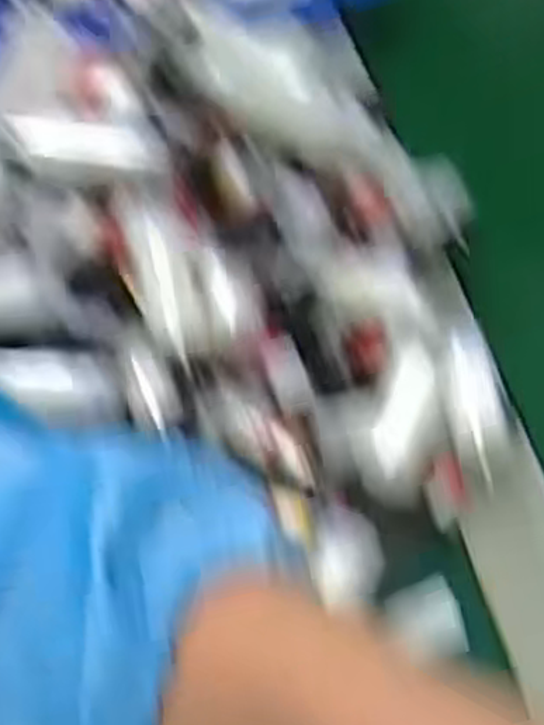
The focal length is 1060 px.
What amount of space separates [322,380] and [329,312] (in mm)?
29

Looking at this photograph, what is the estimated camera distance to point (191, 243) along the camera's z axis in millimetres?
394

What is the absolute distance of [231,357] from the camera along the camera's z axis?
395 mm

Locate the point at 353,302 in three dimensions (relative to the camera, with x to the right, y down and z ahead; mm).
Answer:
(30, -21, 400)

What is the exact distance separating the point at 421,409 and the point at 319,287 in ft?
0.193

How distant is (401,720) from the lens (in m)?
0.208

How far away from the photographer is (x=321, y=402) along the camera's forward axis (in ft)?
1.319

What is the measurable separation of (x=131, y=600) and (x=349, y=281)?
0.193 m

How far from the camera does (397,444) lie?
15.55 inches

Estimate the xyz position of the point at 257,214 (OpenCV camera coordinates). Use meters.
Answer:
(-0.005, -0.053, 0.399)

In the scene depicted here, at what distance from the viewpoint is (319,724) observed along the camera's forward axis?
0.213 metres

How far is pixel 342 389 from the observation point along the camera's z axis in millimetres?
411

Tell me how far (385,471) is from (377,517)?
0.018 m

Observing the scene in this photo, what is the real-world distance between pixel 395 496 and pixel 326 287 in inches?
3.21

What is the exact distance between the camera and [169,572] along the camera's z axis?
0.241 meters

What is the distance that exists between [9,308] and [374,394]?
14.0cm

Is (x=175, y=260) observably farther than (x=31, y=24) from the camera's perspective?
No

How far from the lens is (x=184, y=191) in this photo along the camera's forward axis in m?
0.403

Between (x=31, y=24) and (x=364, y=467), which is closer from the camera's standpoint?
(x=364, y=467)

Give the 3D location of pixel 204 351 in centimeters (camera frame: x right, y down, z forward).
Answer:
(-2.5, -0.3, 39.4)
